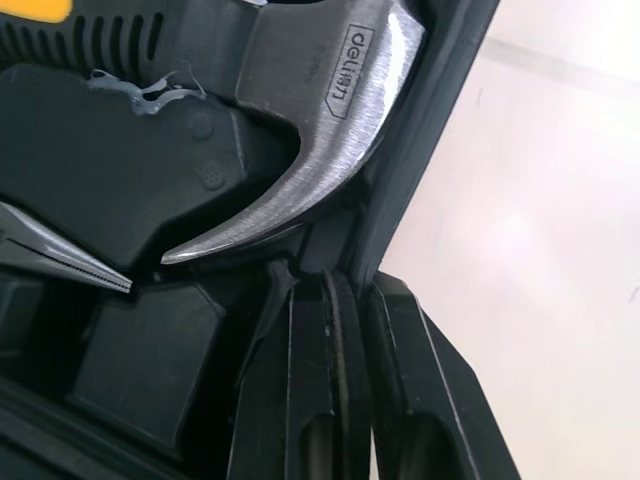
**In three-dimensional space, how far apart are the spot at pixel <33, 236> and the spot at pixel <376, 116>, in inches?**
approximately 3.7 inches

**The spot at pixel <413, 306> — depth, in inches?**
approximately 3.1 inches

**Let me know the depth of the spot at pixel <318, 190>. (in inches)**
approximately 3.5 inches

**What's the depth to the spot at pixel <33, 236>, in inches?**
approximately 4.0 inches

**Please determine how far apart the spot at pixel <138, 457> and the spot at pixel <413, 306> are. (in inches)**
approximately 2.8 inches

